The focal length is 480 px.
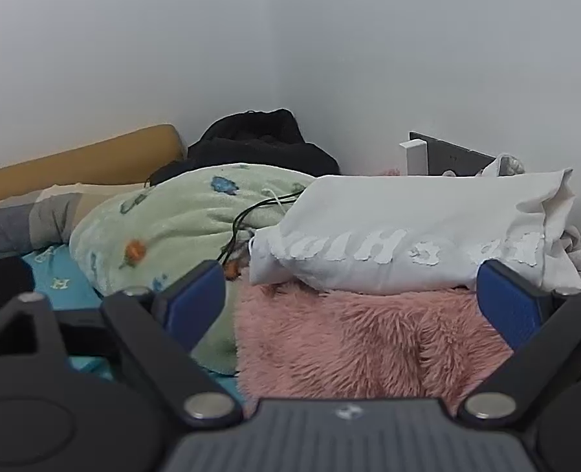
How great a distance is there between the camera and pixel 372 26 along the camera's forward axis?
797 mm

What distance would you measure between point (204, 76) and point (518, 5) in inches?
45.69

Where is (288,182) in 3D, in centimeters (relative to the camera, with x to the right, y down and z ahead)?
(-0.3, -8.8, 79.3)

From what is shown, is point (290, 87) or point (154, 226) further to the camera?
point (290, 87)

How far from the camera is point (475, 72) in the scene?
57.2 cm

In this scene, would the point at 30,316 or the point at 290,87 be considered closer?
the point at 30,316

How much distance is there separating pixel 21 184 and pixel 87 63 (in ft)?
1.419

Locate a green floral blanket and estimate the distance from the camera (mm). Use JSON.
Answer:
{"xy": [176, 224], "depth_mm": 725}

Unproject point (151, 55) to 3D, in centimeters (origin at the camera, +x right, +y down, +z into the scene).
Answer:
(-45.0, -54.9, 139.6)

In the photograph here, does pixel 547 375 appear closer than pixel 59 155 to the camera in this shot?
Yes

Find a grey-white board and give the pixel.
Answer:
(441,153)

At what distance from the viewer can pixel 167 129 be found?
4.838 feet

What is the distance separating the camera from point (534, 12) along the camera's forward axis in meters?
0.438

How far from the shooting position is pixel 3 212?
3.699 ft

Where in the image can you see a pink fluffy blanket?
(370, 341)

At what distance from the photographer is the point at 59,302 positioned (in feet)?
2.969

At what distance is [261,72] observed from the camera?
4.893 feet

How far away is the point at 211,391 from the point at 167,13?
5.006 feet

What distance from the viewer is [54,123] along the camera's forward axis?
139.3 centimetres

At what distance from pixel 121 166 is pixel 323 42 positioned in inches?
28.96
